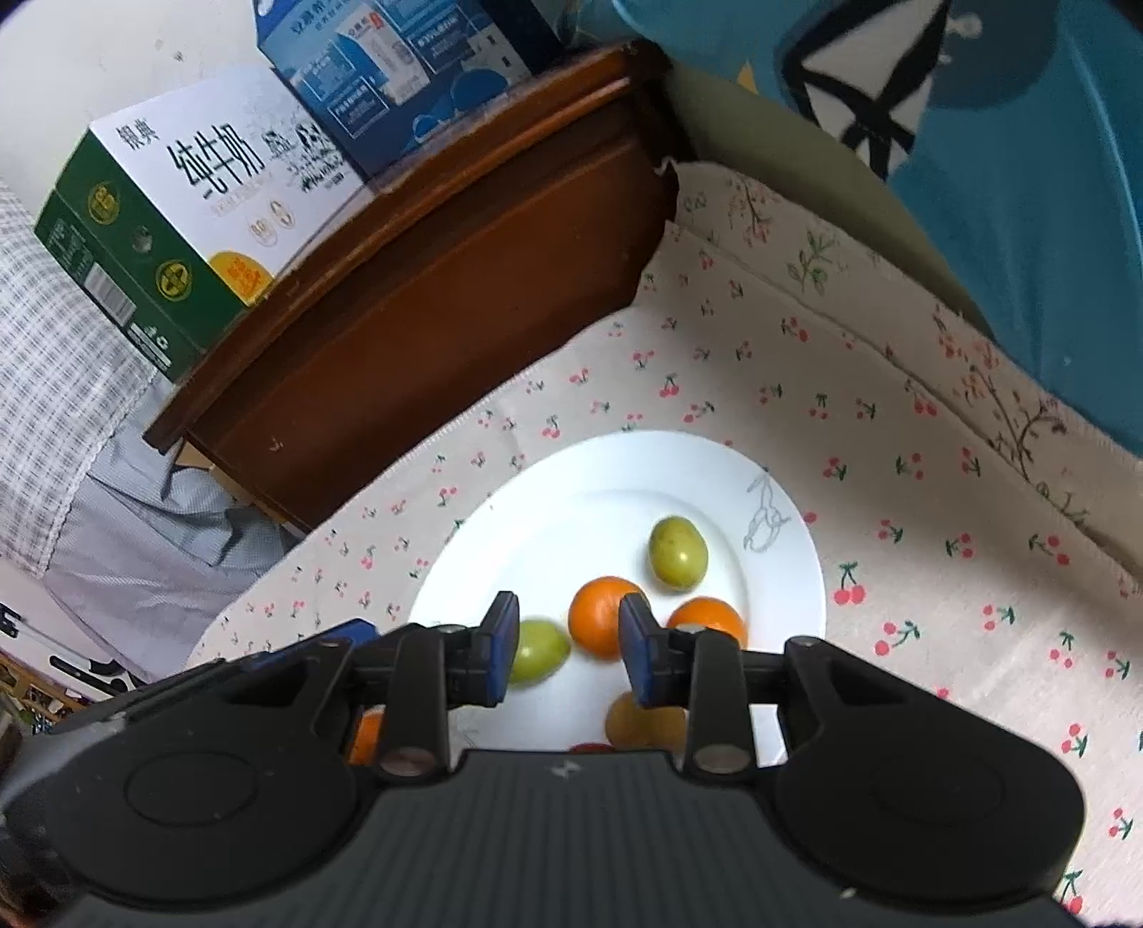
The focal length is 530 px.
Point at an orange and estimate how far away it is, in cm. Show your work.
Pixel: (599, 616)
Opposite edges: (587, 652), (613, 576)
Size in pixels = sqrt((613 - 587)**2 + (652 - 576)**2) = 80 px
Actual size ~ 3.3 cm
Depth = focal length * actual size / size in pixels = 530 * 3.3 / 80 = 21.9 cm
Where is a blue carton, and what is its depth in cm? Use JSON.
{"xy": [401, 63], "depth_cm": 37.9}
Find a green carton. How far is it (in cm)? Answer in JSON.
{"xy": [165, 236], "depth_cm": 25.2}
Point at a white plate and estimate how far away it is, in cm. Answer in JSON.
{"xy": [607, 472], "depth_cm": 26.6}
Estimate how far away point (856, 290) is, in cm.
17.8
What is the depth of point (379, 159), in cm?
48.0
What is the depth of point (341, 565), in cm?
35.8
